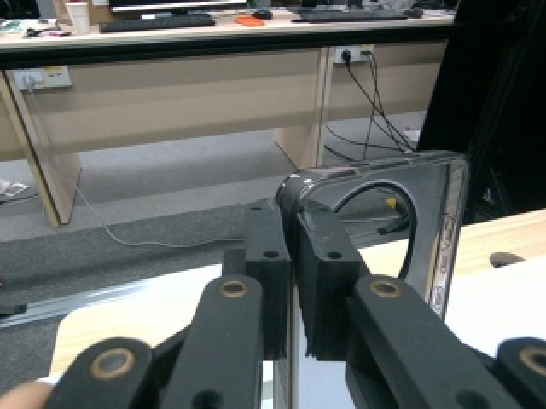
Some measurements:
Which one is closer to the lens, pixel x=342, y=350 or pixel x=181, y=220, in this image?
Pixel x=342, y=350.
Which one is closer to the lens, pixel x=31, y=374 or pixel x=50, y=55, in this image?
Pixel x=50, y=55.
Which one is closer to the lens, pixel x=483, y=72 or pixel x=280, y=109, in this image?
Pixel x=483, y=72.
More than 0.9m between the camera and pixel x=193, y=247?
Yep.
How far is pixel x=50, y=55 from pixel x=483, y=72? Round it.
1.3m.
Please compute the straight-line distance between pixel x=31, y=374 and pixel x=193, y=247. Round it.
0.7m.
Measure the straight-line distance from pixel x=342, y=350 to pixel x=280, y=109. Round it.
1.6m.
